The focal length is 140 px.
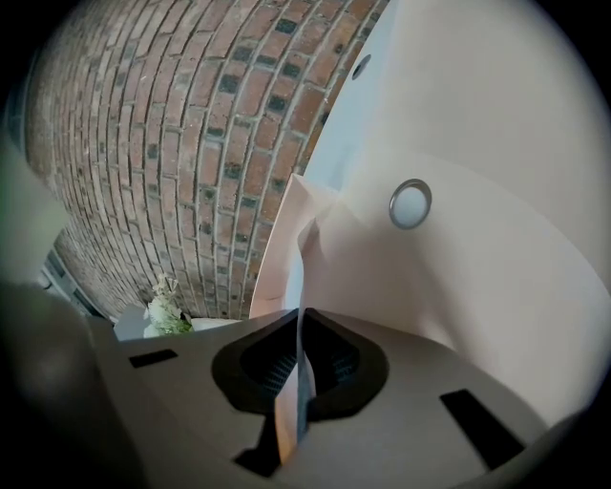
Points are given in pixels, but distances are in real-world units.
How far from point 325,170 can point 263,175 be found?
0.184m

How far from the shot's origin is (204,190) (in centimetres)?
32.3

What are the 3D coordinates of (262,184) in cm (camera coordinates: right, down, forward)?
(-11.2, -14.0, 34.5)

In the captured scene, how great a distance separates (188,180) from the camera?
0.297 m

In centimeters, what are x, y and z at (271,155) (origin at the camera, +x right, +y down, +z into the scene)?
(-8.1, -20.0, 30.7)

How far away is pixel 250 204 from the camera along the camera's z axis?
0.371 metres

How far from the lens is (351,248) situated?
12.1cm

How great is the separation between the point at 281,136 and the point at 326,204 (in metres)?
0.254

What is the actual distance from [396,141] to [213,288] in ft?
2.398

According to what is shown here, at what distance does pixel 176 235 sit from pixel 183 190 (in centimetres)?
16.8

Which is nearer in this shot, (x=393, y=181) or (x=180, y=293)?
(x=393, y=181)

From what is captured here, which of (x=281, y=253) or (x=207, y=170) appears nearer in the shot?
(x=281, y=253)

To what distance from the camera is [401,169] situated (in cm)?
8.0

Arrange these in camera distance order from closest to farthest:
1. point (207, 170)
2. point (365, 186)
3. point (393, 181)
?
point (393, 181), point (365, 186), point (207, 170)

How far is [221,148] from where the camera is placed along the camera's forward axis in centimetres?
27.4

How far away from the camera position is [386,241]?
0.279 ft

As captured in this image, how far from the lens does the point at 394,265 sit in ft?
0.249
